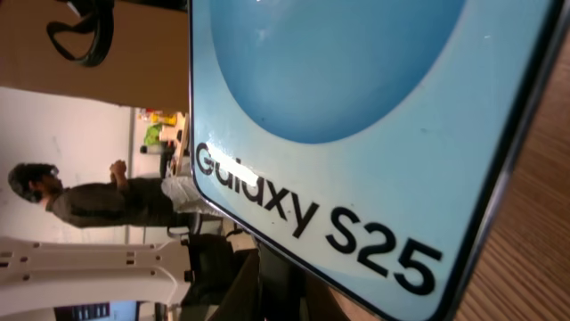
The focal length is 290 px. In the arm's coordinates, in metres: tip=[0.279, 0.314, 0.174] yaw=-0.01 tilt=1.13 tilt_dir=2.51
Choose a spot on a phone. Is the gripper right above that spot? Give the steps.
Phone: at (365, 98)
Where the gripper would land: (530, 233)
Error right in the image ≈ 0.055 m, after correcting for the viewing angle (in raw pixels, the point is left of the landing spot)
Error up in the image ≈ 0.038 m
Image right, in the arm's axes = (cos(yaw), sin(yaw)) = (cos(-0.01), sin(-0.01)) = (1.000, -0.010)
Image up, in the arm's axes = (-sin(yaw), cos(yaw)) = (0.010, 1.000)
Move = error right * image right + error up * image up = 0.055 * (1.000, -0.010) + 0.038 * (0.010, 1.000) = (0.055, 0.037) m
New position = tip + move = (0.279, 0.314) + (0.055, 0.037) = (0.334, 0.351) m
Length of the move = sqrt(0.055^2 + 0.037^2) = 0.066 m
Lined up (within 0.02 m)? 0.066 >= 0.02, so no
